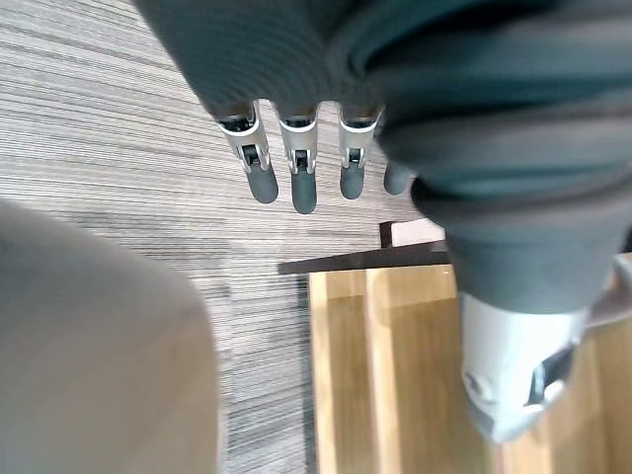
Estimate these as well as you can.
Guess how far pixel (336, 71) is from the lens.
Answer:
Depth: 0.061m.
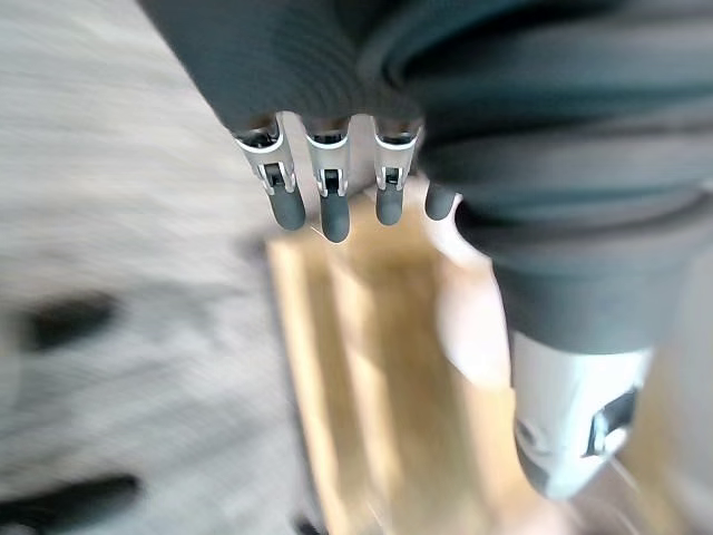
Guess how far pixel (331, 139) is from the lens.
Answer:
Depth: 0.119m.
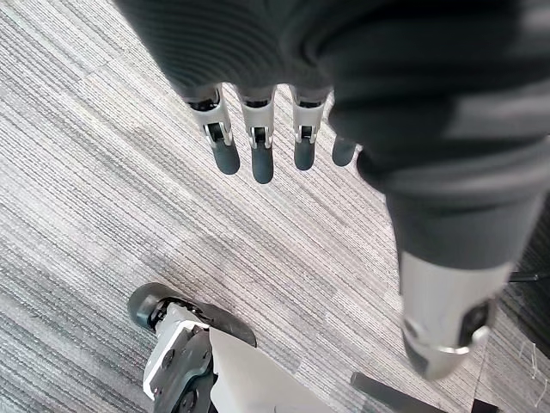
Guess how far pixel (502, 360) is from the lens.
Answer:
Depth: 0.558m.
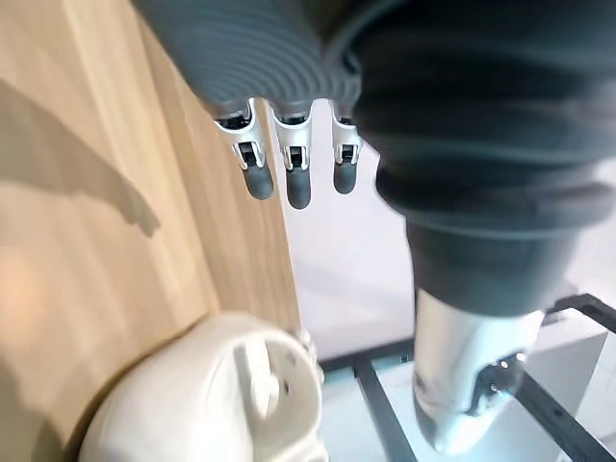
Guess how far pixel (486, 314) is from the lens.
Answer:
Depth: 0.059m.
